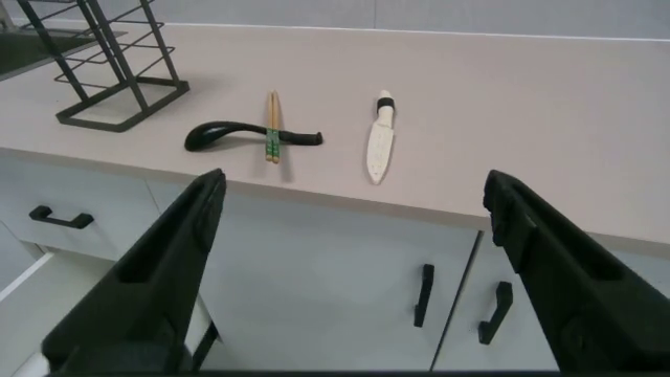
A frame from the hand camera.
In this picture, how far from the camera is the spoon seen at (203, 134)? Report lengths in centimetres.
Looks like 40.2 centimetres.
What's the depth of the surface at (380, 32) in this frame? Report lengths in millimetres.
794 millimetres or so.
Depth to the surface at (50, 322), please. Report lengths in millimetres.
Looks like 671 millimetres.
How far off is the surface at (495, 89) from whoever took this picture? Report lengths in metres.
It's about 0.531 metres away.
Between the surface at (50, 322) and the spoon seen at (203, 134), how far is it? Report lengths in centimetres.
Straight line: 58.0 centimetres.
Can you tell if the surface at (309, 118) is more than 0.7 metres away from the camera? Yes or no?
no
